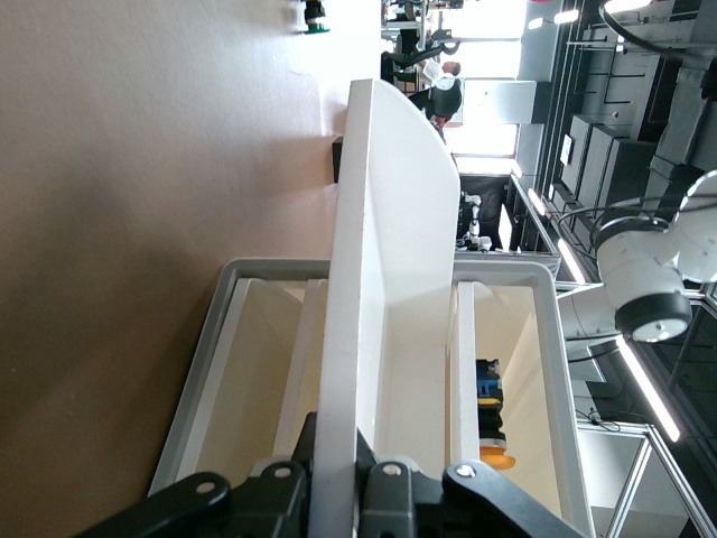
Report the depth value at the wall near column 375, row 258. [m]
about 0.326 meters

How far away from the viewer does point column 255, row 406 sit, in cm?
about 37.1 centimeters

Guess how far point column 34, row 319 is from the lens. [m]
about 0.208 meters

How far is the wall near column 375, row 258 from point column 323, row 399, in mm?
about 196 millimeters

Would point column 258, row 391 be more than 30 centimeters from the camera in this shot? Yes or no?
yes

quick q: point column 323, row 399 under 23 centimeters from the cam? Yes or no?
yes

